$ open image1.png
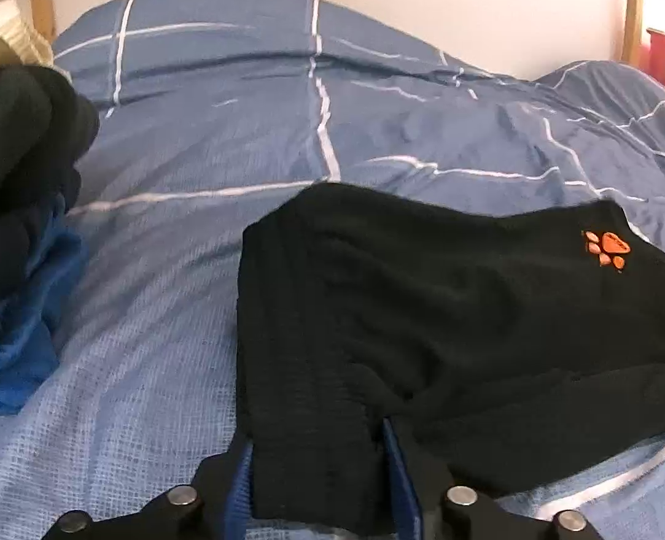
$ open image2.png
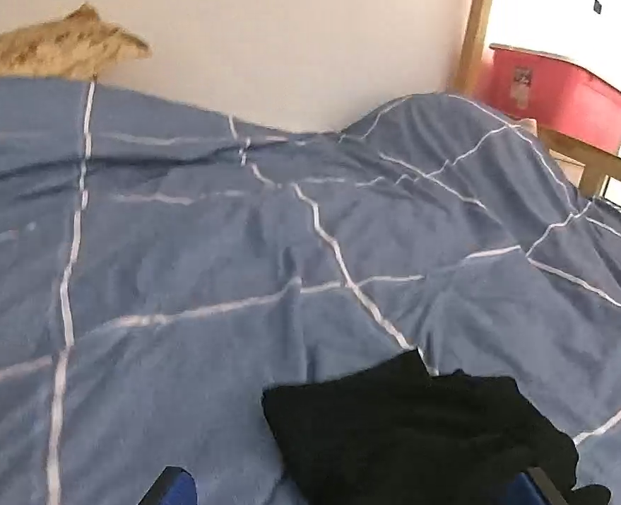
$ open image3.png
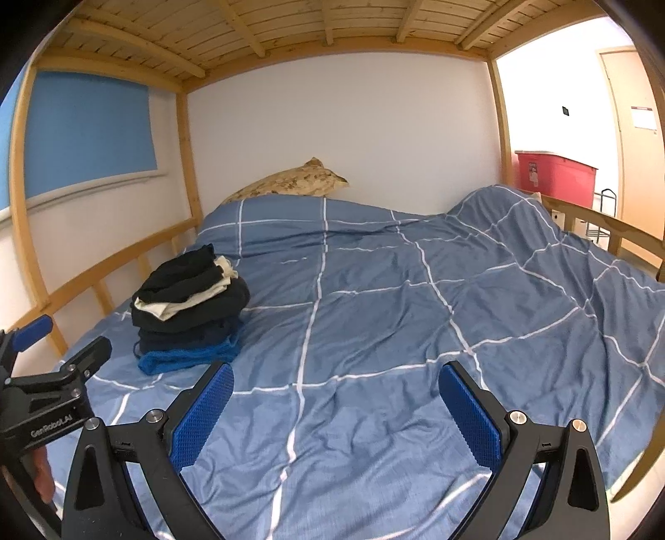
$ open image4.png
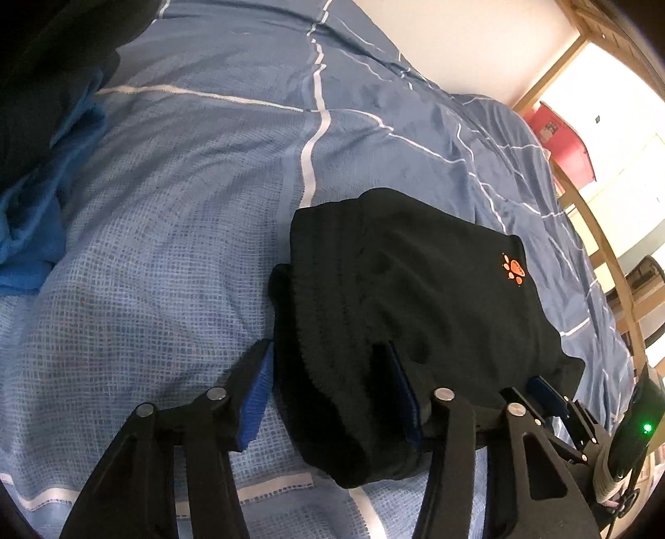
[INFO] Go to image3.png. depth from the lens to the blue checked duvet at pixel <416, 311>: 55.7cm.
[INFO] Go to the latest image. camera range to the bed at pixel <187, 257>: 10.2cm.
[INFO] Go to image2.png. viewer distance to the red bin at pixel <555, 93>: 110.0cm.
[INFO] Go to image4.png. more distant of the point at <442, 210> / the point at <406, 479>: The point at <442, 210>.
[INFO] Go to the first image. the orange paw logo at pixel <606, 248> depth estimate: 22.6cm.
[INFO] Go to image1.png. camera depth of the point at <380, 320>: 14.9cm.
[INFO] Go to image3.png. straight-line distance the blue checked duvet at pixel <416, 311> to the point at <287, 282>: 35.7cm.
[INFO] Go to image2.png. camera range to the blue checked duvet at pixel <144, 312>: 37.6cm.
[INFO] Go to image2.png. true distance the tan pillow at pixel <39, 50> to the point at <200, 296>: 60.4cm.
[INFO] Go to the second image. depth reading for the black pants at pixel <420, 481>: 23.1cm.
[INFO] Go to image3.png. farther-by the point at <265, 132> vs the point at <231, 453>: 93.1cm.
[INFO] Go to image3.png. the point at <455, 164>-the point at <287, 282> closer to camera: The point at <287, 282>.
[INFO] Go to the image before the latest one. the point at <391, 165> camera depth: 125.3cm.
